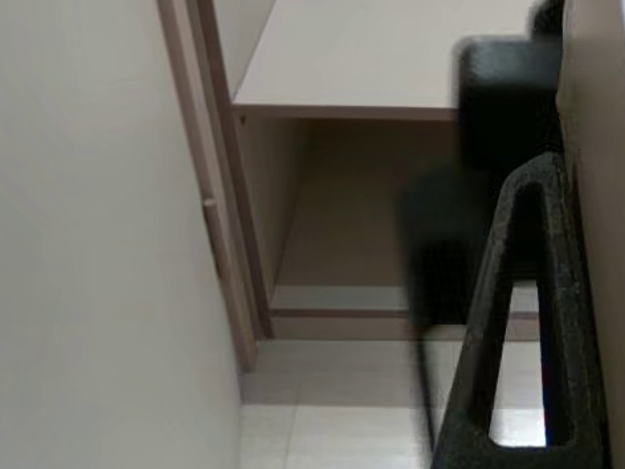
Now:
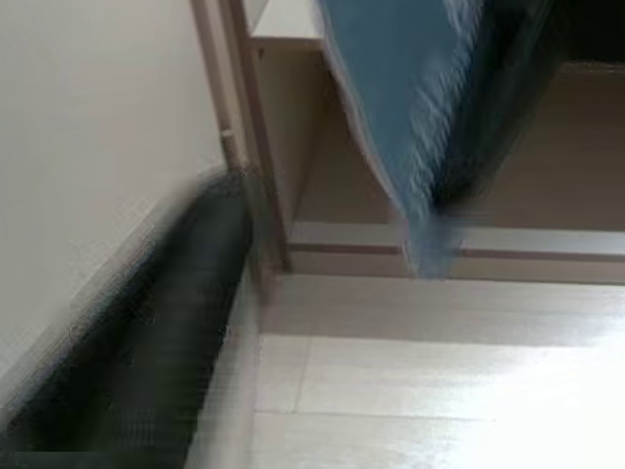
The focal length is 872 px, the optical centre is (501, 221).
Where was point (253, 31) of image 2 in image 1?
[235, 97]
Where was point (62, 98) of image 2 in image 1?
[49, 190]
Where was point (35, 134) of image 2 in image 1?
[22, 232]
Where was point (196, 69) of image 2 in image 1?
[177, 139]
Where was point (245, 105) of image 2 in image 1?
[226, 171]
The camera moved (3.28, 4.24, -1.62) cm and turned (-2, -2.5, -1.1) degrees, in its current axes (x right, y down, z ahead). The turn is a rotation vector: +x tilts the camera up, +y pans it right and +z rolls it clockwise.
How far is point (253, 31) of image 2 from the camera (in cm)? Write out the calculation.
Match in image 1: (235, 97)
Lens distortion: small
Corrected for the turn = (235, 97) rotated by (2, 2.5, 1.1) degrees = (277, 63)
Shift in y = 63 − 31 = 32 px
Pixels from centre = 63 − 221 = -158 px
Depth = (focal length × move down − pixels from centre × move ahead) ÷ shift = (872 × 4.24 − (-158) × (-1.62)) ÷ 32 = (3697.28 − 255.96) ÷ 32 = 3441.32 ÷ 32 = 107.5 cm
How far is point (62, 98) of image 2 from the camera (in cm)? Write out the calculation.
Match in image 1: (49, 190)
Lens distortion: small
Corrected for the turn = (49, 190) rotated by (2, 2.5, 1.1) degrees = (96, 152)
Shift in y = 152 − 98 = 54 px
Pixels from centre = 152 − 221 = -69 px
Depth = (focal length × move down − pixels from centre × move ahead) ÷ shift = (872 × 4.24 − (-69) × (-1.62)) ÷ 54 = (3697.28 − 111.78) ÷ 54 = 3585.5 ÷ 54 = 66.4 cm
